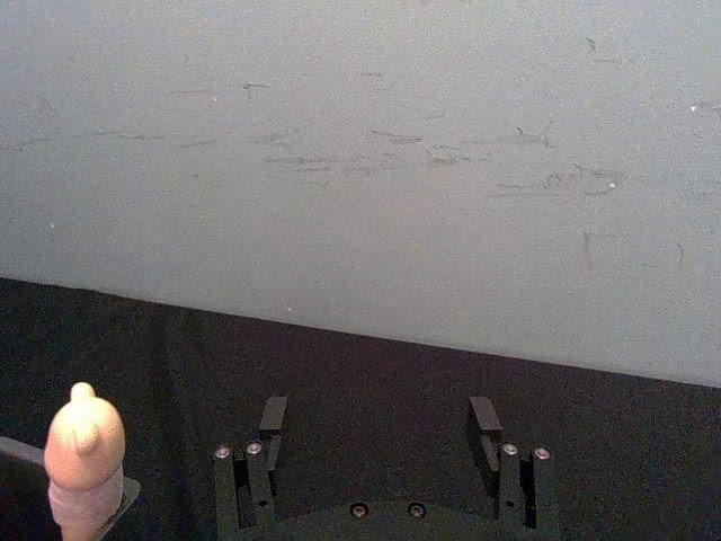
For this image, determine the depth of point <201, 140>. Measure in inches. 15.5 in.
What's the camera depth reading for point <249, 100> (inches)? 14.4 in.
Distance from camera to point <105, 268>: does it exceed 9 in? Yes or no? Yes.
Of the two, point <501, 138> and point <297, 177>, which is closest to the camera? Point <501, 138>.
